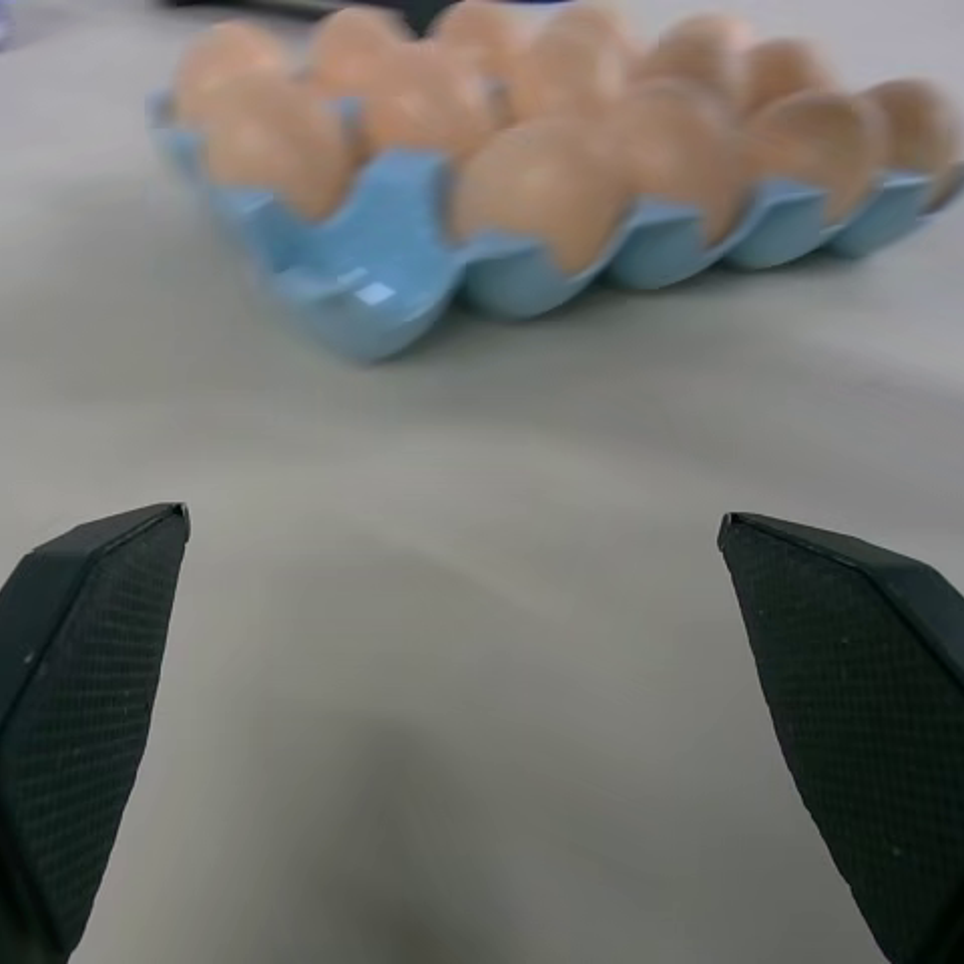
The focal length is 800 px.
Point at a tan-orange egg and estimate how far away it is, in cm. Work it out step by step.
Location: (824, 139)
Endpoints: (765, 109), (875, 180)
Apparent span = sqrt((875 - 765)**2 + (180 - 109)**2) = 131 px
Real span ~ 3.7 cm
Depth = focal length * real span / apparent span = 800 * 3.7 / 131 = 22.6 cm
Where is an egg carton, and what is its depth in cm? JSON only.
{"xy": [372, 276], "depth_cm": 20.3}
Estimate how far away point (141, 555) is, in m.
0.087
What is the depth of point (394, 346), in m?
0.201
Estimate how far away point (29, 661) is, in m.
0.062
